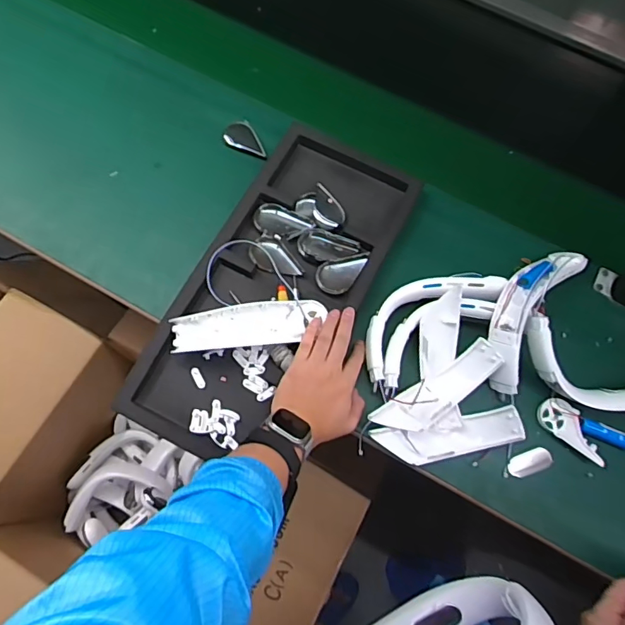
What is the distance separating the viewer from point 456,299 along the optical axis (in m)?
0.641

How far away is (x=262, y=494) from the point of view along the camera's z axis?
16.85 inches

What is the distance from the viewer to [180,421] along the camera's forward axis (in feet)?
2.084

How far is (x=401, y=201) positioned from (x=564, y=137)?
739 mm

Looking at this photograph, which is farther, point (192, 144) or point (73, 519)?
point (73, 519)

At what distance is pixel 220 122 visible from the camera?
2.622 ft

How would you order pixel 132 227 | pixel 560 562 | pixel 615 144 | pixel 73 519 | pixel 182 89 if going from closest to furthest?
pixel 560 562 → pixel 132 227 → pixel 182 89 → pixel 73 519 → pixel 615 144

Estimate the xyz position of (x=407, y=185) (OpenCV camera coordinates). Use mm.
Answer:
(139, -185, 719)

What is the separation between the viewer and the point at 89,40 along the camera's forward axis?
0.854 m

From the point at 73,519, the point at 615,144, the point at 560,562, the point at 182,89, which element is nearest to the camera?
the point at 560,562

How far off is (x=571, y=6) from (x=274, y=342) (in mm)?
1651

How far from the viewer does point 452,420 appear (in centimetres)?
63.4

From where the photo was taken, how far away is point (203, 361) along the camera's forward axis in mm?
652

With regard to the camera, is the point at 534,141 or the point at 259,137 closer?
the point at 259,137

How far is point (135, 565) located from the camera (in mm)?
286

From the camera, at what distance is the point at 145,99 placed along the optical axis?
80.8 centimetres

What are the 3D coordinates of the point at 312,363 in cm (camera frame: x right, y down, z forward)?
(0.0, 6.4, 61.1)

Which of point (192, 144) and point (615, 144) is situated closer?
point (192, 144)

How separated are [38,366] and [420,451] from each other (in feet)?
2.469

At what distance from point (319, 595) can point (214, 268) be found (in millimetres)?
596

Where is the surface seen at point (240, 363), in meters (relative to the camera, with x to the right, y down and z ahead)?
(-0.096, 0.067, 0.650)

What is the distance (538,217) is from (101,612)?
1074 mm

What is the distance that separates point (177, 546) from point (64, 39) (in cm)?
89.7
